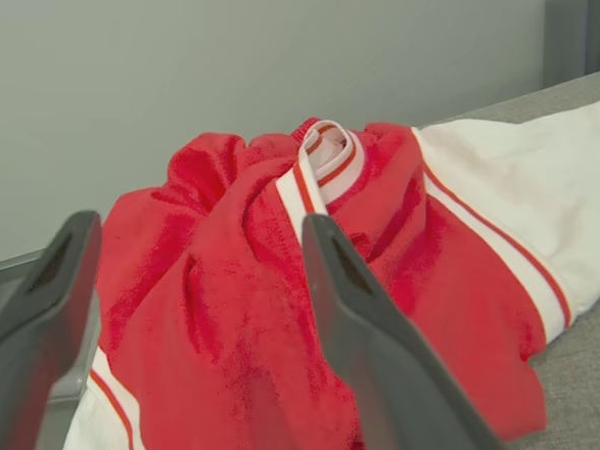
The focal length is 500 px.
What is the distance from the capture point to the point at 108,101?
58.8 centimetres

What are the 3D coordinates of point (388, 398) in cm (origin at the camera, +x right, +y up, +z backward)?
(1.2, -2.4, -7.3)

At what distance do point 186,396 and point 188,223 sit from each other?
0.08 metres

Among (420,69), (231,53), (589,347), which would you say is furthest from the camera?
(420,69)

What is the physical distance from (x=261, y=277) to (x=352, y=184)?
0.233 feet

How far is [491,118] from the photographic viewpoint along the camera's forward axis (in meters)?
0.33

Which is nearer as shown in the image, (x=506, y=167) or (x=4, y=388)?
(x=4, y=388)

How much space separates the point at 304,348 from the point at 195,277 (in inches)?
1.81

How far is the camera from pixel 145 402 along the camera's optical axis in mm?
176

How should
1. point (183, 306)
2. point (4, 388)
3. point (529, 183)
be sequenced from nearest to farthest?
1. point (4, 388)
2. point (183, 306)
3. point (529, 183)

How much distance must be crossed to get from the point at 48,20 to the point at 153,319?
1.529 feet

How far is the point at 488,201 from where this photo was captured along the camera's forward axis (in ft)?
0.88

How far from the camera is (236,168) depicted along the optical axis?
0.25m

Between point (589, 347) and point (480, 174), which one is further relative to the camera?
point (480, 174)

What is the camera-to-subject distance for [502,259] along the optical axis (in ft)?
0.72

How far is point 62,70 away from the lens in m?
0.55

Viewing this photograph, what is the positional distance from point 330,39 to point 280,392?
1.578 feet

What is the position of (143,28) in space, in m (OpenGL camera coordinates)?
(-0.170, 0.219, -0.521)

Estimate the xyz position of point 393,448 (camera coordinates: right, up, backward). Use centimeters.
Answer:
(1.2, -2.9, -7.0)

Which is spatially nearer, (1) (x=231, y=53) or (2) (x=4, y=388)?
(2) (x=4, y=388)

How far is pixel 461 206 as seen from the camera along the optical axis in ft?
0.84

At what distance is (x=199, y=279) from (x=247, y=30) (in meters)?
0.43

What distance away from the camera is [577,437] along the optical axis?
20.0cm
